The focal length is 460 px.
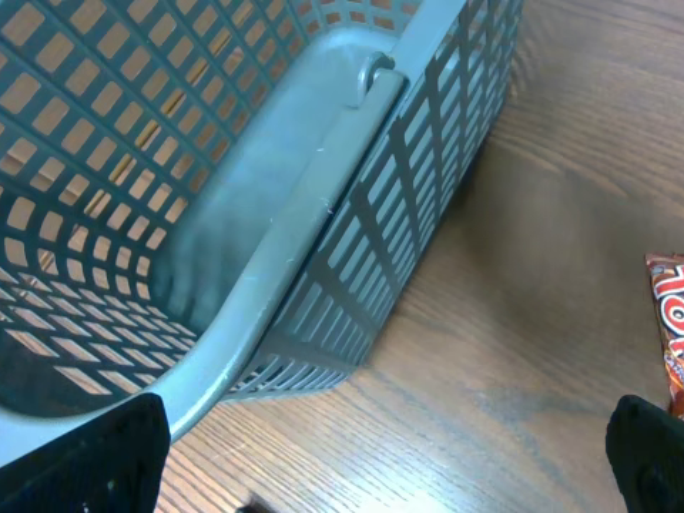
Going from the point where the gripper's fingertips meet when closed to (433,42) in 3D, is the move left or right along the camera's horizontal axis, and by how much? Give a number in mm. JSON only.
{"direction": "right", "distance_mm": 27}

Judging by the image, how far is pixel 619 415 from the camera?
0.09 metres

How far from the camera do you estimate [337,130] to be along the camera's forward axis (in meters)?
0.15

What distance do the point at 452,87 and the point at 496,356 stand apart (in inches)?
8.77

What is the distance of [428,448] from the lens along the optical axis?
1.189ft

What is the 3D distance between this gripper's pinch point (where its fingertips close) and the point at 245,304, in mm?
63

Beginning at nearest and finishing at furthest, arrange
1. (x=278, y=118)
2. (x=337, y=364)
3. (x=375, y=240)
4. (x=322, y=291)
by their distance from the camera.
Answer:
(x=322, y=291)
(x=375, y=240)
(x=337, y=364)
(x=278, y=118)

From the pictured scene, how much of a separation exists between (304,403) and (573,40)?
0.45 m

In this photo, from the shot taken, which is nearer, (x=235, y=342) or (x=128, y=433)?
(x=128, y=433)

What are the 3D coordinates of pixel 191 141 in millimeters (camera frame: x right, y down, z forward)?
(-138, -107, 444)

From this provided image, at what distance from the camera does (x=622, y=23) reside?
452 millimetres

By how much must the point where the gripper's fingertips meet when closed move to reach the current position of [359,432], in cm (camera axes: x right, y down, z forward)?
(0.8, 11.1, 28.7)

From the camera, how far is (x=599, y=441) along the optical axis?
0.33 m

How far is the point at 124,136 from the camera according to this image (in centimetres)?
39.3

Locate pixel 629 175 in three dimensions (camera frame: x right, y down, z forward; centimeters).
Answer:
(25.9, -7.3, 39.3)

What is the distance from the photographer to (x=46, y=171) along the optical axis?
0.36 m

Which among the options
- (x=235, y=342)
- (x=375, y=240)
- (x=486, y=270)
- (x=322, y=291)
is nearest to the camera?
(x=235, y=342)

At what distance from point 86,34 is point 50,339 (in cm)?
23.1

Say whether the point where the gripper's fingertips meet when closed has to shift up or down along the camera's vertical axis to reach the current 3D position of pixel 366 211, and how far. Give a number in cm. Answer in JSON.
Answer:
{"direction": "up", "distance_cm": 5.5}

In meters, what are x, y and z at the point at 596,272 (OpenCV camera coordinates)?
(0.215, 0.014, 0.372)

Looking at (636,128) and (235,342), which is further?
(636,128)

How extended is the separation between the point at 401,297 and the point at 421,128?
20.3 centimetres

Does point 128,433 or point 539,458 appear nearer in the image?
point 128,433

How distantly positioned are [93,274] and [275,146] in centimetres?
20.4

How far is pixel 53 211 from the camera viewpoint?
0.37 m

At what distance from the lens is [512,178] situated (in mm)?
423

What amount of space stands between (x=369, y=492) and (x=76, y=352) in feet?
0.79
